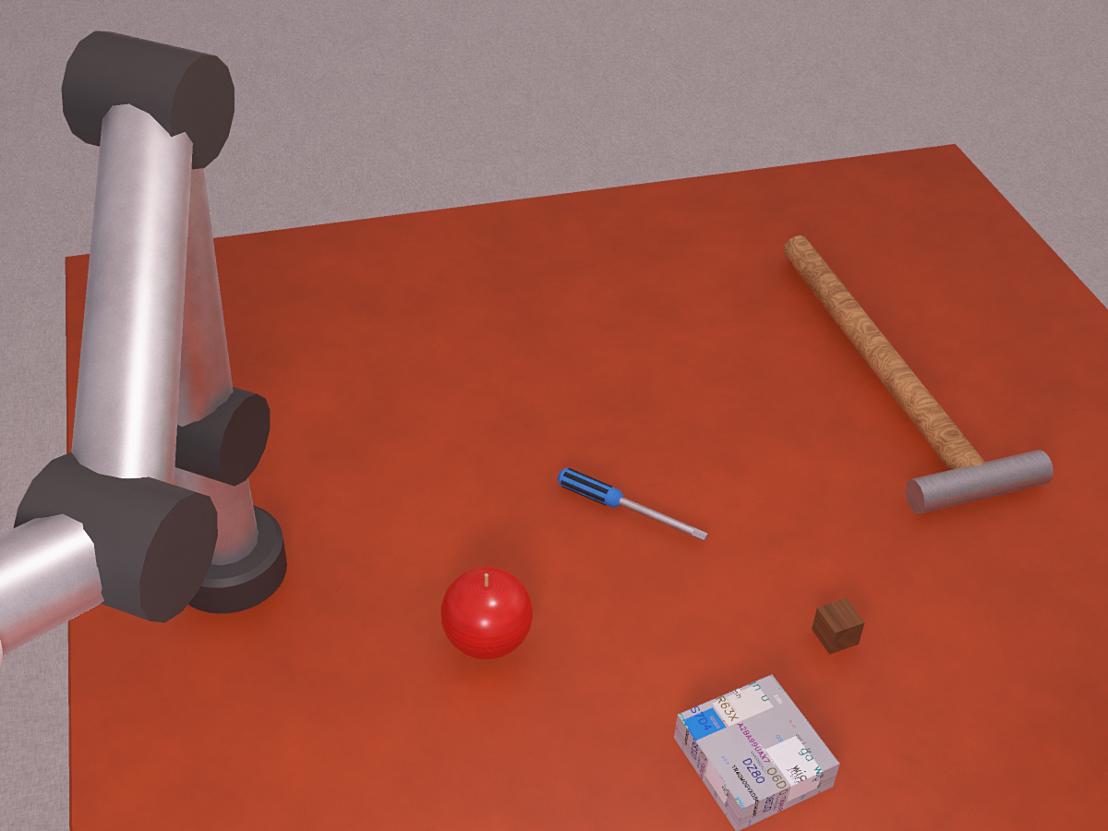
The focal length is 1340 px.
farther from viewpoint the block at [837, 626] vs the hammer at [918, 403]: the hammer
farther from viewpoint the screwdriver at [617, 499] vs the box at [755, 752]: the screwdriver
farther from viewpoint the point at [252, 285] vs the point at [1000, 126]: the point at [1000, 126]
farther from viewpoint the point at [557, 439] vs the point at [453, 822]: the point at [557, 439]
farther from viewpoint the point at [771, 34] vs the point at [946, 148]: the point at [771, 34]
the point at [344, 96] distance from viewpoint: 127.0 inches
